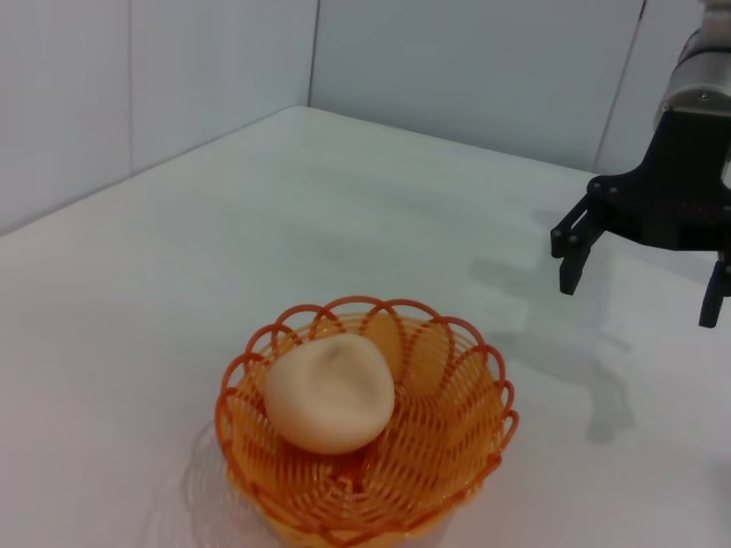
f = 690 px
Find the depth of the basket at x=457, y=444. Estimated at 36.8 centimetres.
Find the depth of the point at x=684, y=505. Estimated at 38.8 centimetres.
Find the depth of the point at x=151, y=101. Estimated at 64.7 centimetres.
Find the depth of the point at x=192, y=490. Estimated at 34.5 centimetres.
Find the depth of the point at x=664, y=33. Estimated at 80.0 centimetres.
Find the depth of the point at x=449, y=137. Estimated at 94.0 centimetres.
